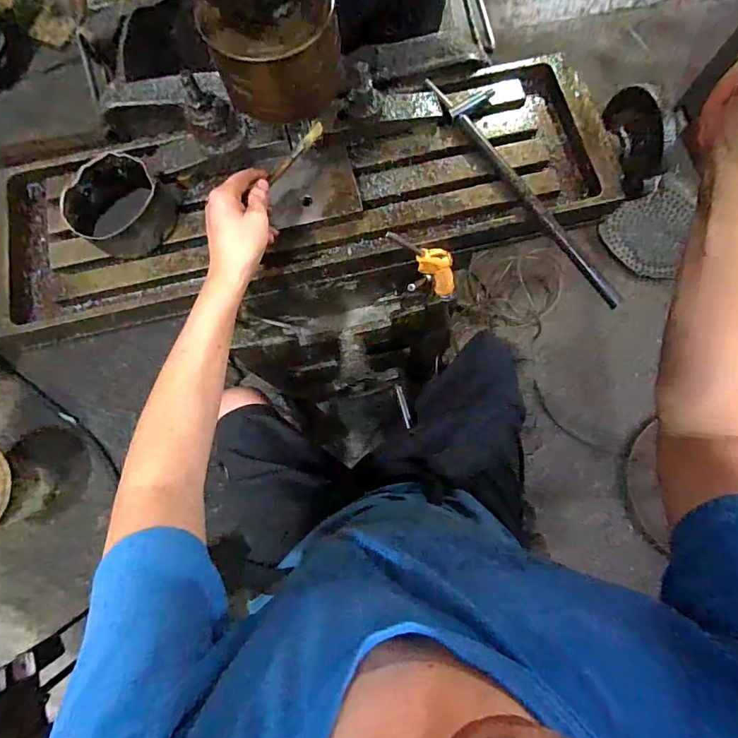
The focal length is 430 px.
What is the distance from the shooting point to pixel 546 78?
591mm

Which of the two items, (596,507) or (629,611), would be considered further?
(596,507)

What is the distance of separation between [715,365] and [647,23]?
222.1cm

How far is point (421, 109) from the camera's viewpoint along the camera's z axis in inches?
20.36

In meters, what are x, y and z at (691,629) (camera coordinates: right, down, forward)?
(0.171, 0.138, 0.226)

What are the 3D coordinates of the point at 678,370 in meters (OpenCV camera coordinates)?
(0.233, 0.000, 0.315)

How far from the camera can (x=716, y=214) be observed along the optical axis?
244mm

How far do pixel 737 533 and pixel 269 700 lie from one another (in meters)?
0.282

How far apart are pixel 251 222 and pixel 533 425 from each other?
104.1 cm

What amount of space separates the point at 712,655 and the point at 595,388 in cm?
117.4

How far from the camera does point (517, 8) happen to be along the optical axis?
1572 millimetres

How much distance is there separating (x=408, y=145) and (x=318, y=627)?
54.9 centimetres

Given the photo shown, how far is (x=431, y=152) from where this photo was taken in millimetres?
561

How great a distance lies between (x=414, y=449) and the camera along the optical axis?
26.28 inches

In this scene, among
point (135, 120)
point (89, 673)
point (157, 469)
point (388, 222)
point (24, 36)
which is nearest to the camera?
point (89, 673)

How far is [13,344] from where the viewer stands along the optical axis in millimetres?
1369

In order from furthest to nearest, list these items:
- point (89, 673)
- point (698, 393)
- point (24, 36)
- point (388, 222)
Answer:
point (24, 36) > point (388, 222) > point (698, 393) > point (89, 673)

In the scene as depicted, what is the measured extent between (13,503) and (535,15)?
2.387 meters

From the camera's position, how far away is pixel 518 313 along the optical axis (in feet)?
4.597

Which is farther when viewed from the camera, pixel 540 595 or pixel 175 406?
pixel 175 406

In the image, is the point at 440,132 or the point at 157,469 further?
the point at 440,132

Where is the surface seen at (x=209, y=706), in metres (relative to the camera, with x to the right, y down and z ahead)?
(-0.084, 0.178, 0.235)

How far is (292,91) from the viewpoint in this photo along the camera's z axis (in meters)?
0.416
